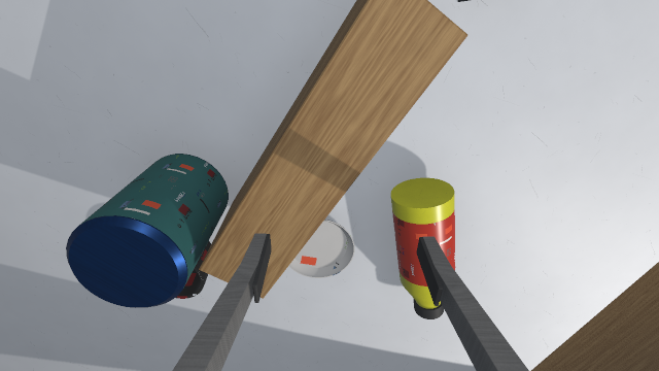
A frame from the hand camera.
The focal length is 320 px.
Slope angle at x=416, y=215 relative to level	25°
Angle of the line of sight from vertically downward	27°
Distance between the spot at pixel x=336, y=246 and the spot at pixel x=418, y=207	108 mm
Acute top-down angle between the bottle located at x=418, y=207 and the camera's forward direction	9°
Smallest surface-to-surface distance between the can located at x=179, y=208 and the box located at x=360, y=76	4 mm
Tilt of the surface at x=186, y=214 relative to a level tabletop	90°
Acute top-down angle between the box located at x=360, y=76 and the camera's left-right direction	56°
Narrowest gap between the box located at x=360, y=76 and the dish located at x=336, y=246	8 mm
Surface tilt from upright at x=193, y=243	0°
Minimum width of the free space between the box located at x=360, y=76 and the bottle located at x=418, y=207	60 mm
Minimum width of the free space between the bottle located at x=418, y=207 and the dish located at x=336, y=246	41 mm
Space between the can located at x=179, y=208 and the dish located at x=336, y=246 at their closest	62 mm
